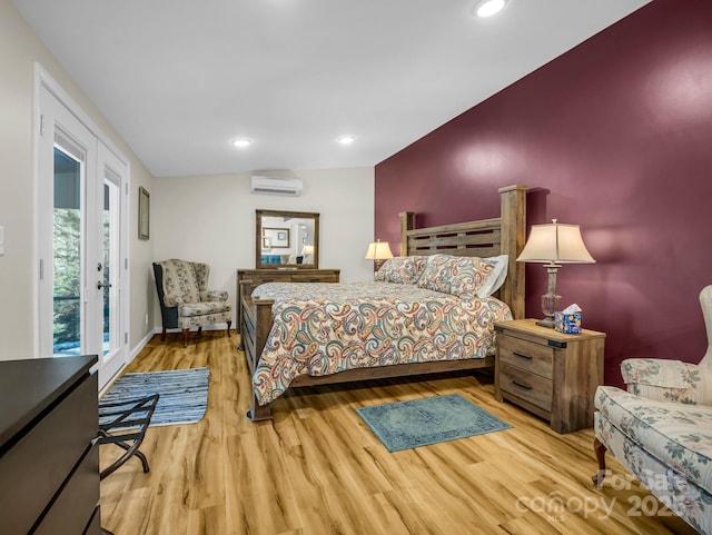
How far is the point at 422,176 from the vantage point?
4562 mm

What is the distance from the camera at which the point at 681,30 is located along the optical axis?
2.03 meters

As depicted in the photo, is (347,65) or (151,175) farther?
(151,175)

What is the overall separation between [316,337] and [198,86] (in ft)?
6.52

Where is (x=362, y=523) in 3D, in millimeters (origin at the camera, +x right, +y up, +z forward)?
(25, -1057, 1477)

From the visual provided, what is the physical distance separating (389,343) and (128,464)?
5.56ft

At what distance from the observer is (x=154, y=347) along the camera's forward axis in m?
4.21

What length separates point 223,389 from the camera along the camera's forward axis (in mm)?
2914

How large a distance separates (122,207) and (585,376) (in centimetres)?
409

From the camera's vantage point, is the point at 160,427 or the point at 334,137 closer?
the point at 160,427

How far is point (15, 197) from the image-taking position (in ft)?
5.38

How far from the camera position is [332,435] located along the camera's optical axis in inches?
86.3

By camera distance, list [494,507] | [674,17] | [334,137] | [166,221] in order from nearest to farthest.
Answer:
[494,507]
[674,17]
[334,137]
[166,221]

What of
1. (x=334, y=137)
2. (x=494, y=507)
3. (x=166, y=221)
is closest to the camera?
(x=494, y=507)

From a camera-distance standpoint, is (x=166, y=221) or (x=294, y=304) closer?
(x=294, y=304)

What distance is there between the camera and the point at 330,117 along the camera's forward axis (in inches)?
139

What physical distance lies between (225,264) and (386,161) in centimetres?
286

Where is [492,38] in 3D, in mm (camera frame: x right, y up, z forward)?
(935, 1573, 2453)

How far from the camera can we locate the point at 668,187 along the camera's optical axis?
82.7 inches

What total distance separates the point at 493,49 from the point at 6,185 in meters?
3.00

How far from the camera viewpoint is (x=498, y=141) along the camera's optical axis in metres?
3.36

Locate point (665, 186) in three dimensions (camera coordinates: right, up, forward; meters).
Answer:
(1.83, 0.48, 2.11)

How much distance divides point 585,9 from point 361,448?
301 cm
